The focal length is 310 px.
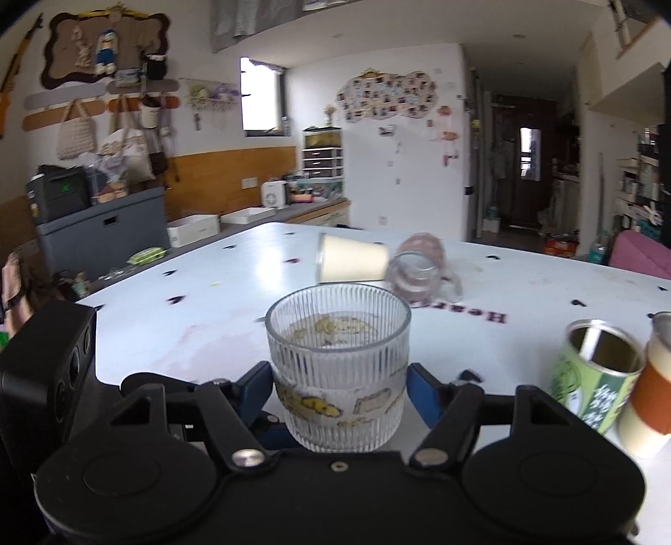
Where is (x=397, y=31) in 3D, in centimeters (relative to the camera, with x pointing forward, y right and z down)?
(167.8, 40.7, -191.1)

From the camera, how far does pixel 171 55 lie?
58.20 inches

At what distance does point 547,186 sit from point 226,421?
4.717 meters

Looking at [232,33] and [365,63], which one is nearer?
[232,33]

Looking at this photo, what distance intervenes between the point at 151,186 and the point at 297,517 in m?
2.168

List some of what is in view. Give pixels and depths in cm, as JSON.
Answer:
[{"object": "tin", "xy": [596, 373], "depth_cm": 14.6}]

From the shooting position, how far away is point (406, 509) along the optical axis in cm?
4.3

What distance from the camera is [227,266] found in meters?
0.598

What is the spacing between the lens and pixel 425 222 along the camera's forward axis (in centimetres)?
259.1

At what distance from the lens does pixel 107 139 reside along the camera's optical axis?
4.348 feet

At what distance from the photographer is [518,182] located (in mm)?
3679

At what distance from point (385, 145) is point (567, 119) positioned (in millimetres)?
2352

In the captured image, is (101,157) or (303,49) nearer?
(101,157)

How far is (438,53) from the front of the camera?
1.908m

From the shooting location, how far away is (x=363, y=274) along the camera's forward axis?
0.469 meters

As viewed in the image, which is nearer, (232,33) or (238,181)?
(232,33)

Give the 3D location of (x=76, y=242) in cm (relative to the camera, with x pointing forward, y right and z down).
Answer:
(104.4, -123.2, -22.8)

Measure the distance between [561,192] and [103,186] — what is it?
13.428 feet
